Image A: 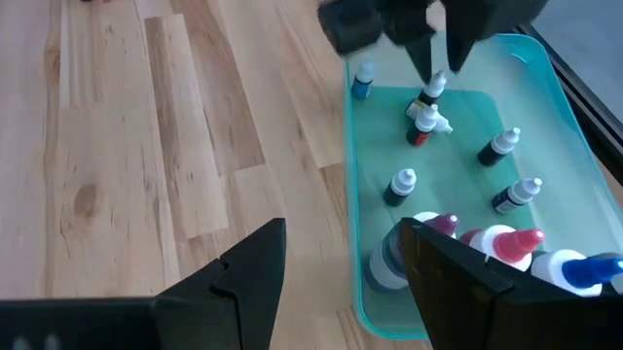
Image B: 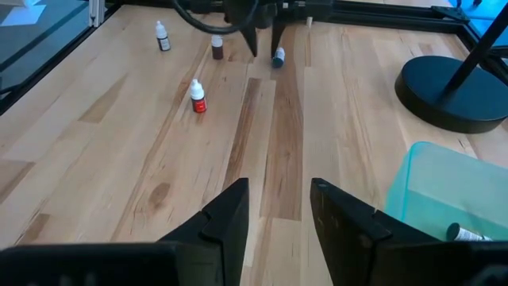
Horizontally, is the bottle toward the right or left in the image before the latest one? right
